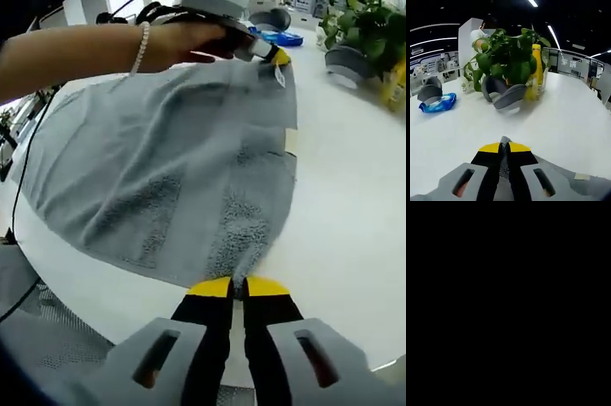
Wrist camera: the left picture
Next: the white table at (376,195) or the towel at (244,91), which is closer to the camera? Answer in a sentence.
From the camera's viewpoint, the closer of the white table at (376,195) and the towel at (244,91) is the white table.

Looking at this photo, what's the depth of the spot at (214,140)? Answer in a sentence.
Relative to the camera, the spot at (214,140) sits at a depth of 177 millimeters.

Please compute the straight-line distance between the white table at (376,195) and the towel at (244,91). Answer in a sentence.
Taking depth into account, the white table at (376,195) and the towel at (244,91) are 215 millimeters apart.

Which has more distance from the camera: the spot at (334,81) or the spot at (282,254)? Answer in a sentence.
Looking at the spot at (282,254) and the spot at (334,81), the one further back is the spot at (334,81).

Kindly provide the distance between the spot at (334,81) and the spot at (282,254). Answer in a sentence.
The 3D distance between the spot at (334,81) and the spot at (282,254) comes to 347 millimeters.

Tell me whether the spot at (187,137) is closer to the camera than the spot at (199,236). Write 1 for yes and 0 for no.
0

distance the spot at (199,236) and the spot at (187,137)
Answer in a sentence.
The spot at (187,137) lies at a distance from the spot at (199,236) of about 111 millimeters.

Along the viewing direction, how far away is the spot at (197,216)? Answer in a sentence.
The z-distance from the camera to the spot at (197,216) is 148 millimeters.

